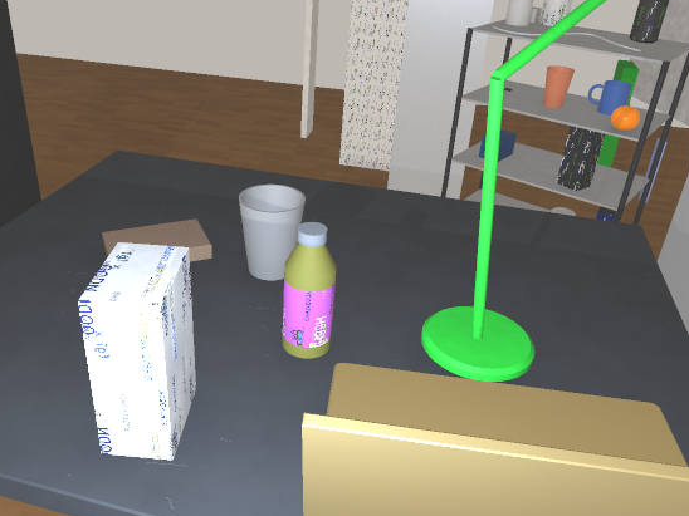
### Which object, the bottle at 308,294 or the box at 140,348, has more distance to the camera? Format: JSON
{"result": "bottle"}

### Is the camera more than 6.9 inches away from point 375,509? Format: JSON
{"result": true}

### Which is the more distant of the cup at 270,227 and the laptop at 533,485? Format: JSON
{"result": "cup"}

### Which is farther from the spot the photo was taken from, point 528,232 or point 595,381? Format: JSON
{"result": "point 528,232"}

